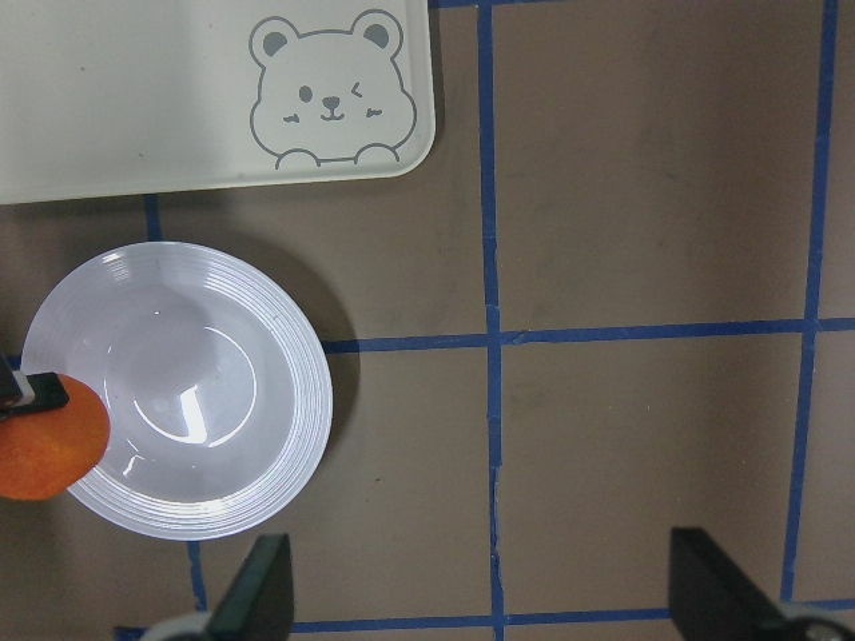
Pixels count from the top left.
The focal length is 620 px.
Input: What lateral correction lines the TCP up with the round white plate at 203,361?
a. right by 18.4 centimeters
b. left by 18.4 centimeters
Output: b
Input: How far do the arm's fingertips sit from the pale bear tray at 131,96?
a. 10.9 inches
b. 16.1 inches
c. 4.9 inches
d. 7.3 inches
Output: b
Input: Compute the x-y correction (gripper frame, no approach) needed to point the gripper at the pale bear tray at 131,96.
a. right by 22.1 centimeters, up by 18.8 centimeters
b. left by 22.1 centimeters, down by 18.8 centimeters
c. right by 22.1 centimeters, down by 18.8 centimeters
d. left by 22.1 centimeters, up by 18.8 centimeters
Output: d
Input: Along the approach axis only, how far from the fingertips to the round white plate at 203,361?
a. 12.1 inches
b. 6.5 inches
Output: a
